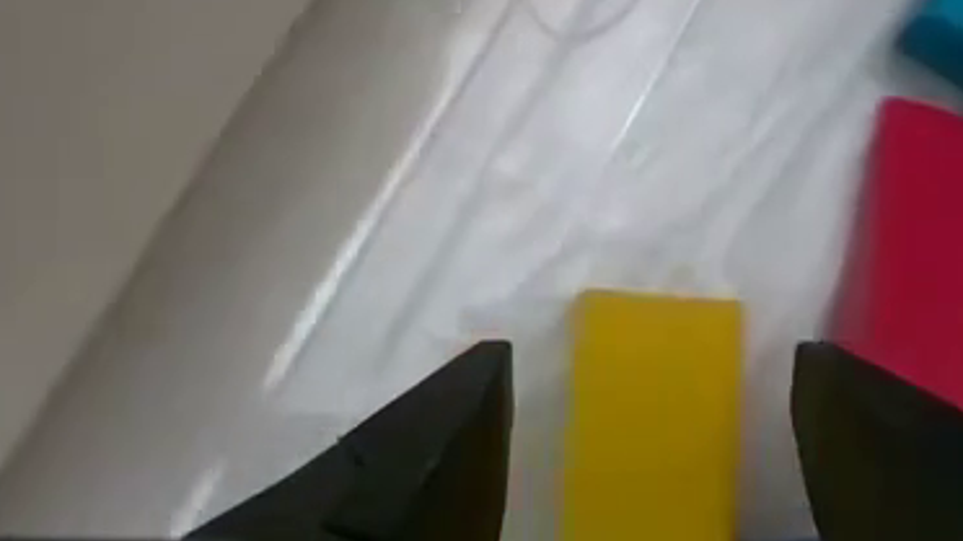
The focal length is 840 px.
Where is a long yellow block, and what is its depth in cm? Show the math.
Position in the image: (640, 477)
Endpoints: (562, 492), (735, 500)
Span in the image = sqrt((735 - 562)^2 + (500 - 492)^2) = 173 px
True span: about 2.5 cm
Distance from the camera = focal length * true span / span in the image = 840 * 2.5 / 173 = 12.1 cm
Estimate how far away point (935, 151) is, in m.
0.14
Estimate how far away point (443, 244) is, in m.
0.14
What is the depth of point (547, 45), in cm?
15.0
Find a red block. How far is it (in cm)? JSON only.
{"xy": [953, 283], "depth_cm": 13.0}
